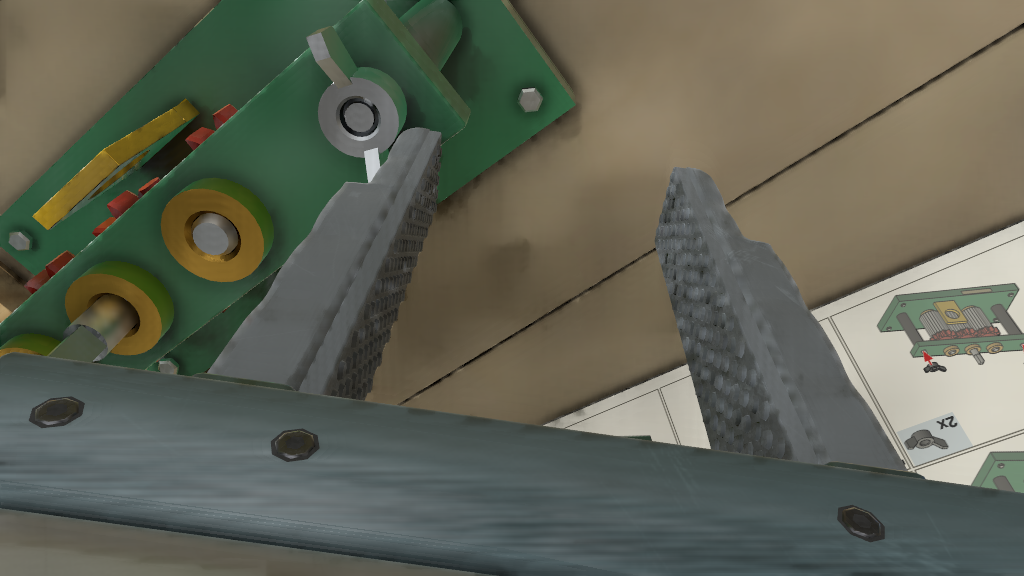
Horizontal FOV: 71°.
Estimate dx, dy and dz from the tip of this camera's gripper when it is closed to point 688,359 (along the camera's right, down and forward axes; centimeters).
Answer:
(2.8, 4.4, -4.8)

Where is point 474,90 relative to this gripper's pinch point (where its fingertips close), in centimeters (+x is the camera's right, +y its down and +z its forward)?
(-2.8, -6.2, 12.2)

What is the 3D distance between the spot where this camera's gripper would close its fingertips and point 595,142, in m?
0.16

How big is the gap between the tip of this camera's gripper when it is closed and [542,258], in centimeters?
18.8

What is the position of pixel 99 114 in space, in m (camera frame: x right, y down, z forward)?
(-0.211, -0.089, 0.367)

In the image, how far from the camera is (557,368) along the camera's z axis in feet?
1.41

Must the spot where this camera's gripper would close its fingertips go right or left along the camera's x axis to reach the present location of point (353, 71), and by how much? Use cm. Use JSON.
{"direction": "left", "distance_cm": 5.4}

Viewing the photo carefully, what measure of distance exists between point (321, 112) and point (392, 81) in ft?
0.07

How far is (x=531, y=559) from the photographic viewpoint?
0.211 ft

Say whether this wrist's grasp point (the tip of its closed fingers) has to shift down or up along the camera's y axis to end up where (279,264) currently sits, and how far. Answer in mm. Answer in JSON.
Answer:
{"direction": "down", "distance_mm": 21}

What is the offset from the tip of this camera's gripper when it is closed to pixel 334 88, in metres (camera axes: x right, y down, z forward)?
(-0.058, -0.024, -0.016)

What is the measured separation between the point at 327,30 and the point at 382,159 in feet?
0.12

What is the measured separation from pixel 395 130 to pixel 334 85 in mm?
19

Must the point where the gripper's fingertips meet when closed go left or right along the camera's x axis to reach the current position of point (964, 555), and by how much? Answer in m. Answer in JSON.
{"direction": "right", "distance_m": 0.034}

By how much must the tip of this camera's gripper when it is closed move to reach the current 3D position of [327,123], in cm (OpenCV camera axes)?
(-6.2, -1.6, -1.1)

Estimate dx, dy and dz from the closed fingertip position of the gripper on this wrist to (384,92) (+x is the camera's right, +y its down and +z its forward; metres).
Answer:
(-0.045, -0.023, -0.016)

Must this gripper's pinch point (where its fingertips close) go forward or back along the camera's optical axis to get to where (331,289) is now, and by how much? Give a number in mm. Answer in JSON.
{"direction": "back", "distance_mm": 87}

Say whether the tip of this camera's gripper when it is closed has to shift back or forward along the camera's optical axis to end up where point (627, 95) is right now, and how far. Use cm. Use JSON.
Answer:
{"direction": "forward", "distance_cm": 14.2}

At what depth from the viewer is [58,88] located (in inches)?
14.23

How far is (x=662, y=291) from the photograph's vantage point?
1.312 feet
